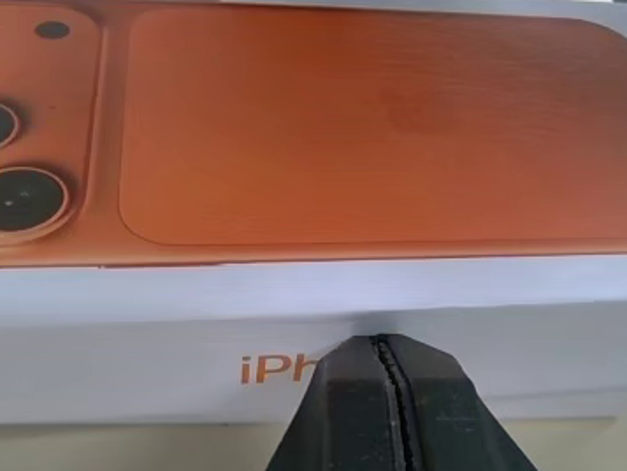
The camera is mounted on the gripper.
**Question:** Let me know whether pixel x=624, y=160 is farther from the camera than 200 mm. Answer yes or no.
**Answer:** no

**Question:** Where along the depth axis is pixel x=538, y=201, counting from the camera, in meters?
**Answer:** 0.111 m

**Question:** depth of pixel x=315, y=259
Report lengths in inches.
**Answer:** 3.8 in

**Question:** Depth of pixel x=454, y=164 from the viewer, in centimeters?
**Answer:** 11.5 cm

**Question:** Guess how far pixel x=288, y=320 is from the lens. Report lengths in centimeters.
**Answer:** 9.2 cm

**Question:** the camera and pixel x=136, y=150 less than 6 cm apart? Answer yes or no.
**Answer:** no

